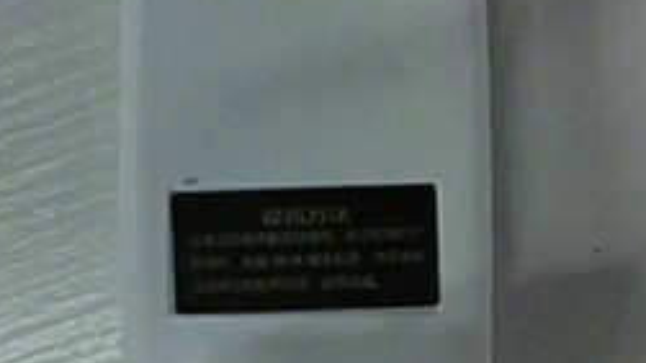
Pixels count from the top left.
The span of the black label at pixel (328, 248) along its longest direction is 0.037 m.
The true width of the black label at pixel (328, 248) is 0.017 m.
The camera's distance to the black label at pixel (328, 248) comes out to 0.122 m.
